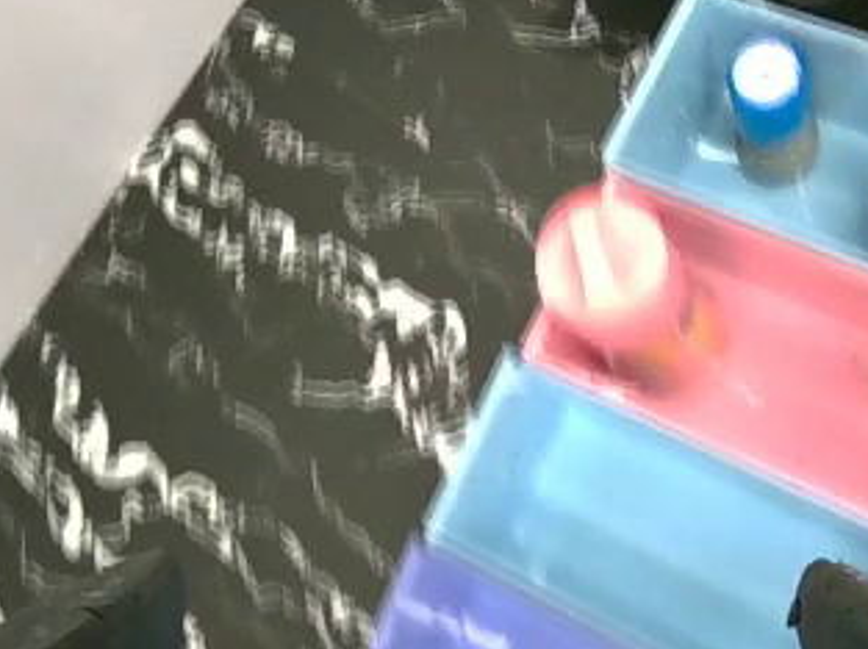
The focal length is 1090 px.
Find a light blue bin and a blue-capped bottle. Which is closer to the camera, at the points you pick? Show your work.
Light blue bin: pixel (658, 542), depth ~ 43.8 cm
Blue-capped bottle: pixel (769, 76), depth ~ 38.2 cm
Depths: 38.2 < 43.8
Answer: blue-capped bottle
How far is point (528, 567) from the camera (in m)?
0.46
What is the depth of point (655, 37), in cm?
47.1
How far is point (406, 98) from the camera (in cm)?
51.0
